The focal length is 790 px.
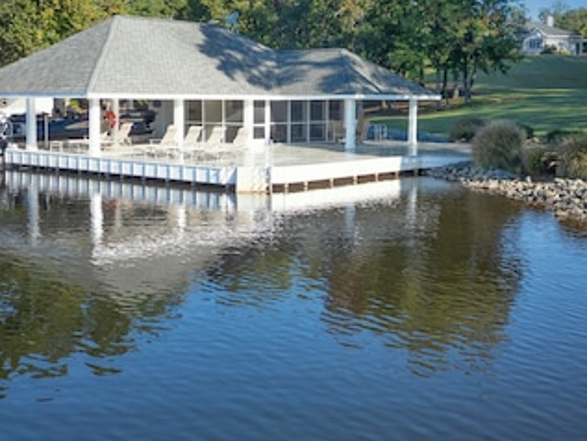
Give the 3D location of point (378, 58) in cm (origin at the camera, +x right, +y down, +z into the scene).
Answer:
(614, -1167, 5568)

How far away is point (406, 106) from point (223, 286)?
4878 centimetres

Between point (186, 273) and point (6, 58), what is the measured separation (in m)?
57.4

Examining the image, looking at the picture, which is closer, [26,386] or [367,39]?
[26,386]

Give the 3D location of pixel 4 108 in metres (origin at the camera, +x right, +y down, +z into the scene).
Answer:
(-18.57, -7.28, 51.13)

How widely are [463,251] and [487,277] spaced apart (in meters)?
2.20

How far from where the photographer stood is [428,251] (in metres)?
17.5

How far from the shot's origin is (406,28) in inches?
2032

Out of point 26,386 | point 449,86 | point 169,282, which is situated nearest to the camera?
point 26,386

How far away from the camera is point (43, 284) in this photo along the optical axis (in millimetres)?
14667

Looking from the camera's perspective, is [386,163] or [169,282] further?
[386,163]

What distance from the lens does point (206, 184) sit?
26.3 metres

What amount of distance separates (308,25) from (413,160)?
32.7 metres

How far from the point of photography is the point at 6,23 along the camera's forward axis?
208 feet

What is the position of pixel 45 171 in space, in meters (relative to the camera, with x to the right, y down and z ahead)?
(-9.62, -1.95, 30.95)

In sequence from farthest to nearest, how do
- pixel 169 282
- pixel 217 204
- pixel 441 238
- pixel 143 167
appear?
pixel 143 167 → pixel 217 204 → pixel 441 238 → pixel 169 282

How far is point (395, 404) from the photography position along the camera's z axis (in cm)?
948

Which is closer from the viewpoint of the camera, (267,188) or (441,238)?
(441,238)

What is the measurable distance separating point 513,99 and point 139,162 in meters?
36.1

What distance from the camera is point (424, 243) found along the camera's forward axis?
18249mm

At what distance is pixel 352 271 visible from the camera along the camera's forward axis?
15.7 meters

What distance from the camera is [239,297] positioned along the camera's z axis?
45.7ft

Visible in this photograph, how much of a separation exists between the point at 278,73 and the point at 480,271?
23411 millimetres
